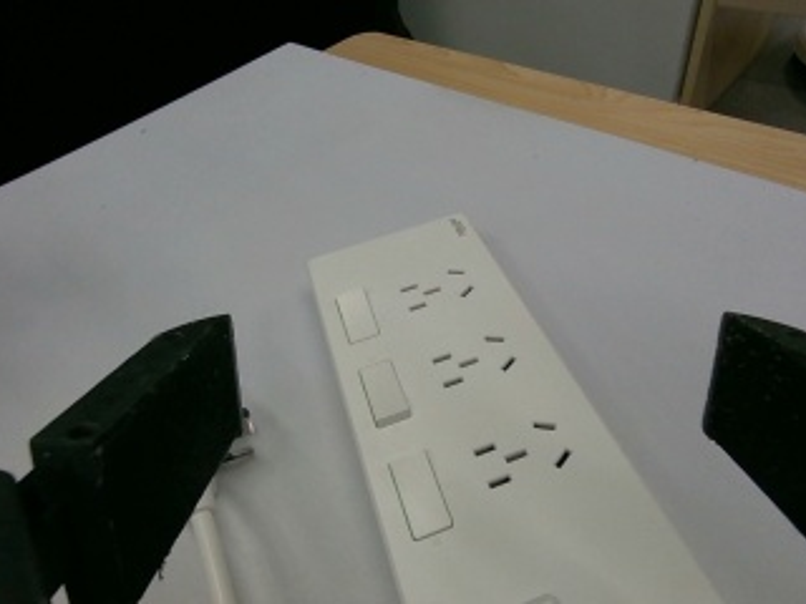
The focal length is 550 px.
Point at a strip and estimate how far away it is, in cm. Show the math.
Position in the image: (459, 416)
Edges: (380, 522), (581, 388)
Span in the image = sqrt((581 - 380)**2 + (522 - 388)**2) = 242 px
Physical span ~ 8.6 cm
Distance from the camera = focal length * physical span / span in the image = 550 * 8.6 / 242 = 19.5 cm
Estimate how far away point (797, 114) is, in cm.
143.3
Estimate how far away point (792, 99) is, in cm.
148.5
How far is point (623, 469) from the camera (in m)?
0.180
